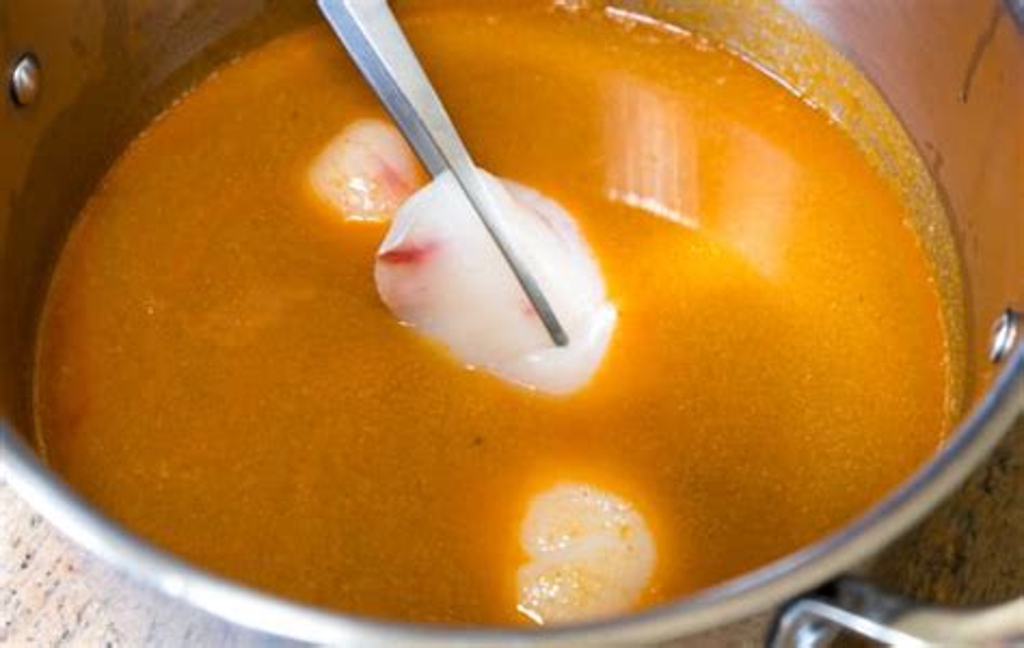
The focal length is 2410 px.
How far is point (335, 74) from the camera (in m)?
0.674
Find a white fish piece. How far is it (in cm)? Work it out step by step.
Position in the image: (489, 292)
Opposite edges: (394, 221), (603, 353)
Size in the image = √((603 - 394)² + (353 - 221)²) = 247 px
Real size ≈ 6.3 cm
Depth = focal length · real size / size in the image = 2410 · 6.3 / 247 = 61.5 cm
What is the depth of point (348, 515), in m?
0.578
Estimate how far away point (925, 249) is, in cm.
64.7
